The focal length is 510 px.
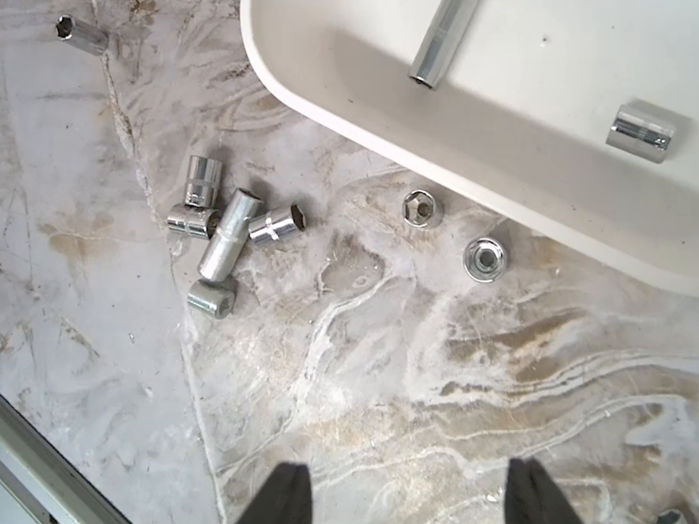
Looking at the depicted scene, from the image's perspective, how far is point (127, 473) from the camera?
326mm

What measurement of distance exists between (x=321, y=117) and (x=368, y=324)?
10.8 centimetres

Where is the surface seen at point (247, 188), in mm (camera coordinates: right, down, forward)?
(-56, -40, 297)

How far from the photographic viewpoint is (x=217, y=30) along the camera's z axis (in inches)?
11.99

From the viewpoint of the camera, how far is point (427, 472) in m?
0.259

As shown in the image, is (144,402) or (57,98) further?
(57,98)

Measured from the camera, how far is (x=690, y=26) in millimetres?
206

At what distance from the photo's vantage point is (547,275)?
0.236 meters

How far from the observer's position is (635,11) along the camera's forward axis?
0.704ft

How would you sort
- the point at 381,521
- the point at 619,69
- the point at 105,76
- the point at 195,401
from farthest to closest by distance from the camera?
1. the point at 105,76
2. the point at 195,401
3. the point at 381,521
4. the point at 619,69

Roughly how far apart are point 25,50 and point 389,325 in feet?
0.995

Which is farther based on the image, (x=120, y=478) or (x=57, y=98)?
(x=57, y=98)

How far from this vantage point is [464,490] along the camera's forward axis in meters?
0.253

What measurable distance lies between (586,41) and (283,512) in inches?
8.95

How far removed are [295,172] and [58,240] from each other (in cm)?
16.6

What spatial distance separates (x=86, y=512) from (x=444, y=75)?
12.19 inches

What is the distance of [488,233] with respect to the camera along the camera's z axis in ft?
0.810

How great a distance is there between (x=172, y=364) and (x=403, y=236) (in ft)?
0.498

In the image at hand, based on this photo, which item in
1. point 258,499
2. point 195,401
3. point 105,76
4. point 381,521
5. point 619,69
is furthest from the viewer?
point 105,76

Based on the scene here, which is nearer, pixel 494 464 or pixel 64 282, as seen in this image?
pixel 494 464

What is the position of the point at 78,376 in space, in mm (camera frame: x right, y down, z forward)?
(-159, 61, 341)

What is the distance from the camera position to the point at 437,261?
10.10 inches

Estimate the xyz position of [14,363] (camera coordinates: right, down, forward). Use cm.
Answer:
(-20.7, 5.6, 36.0)
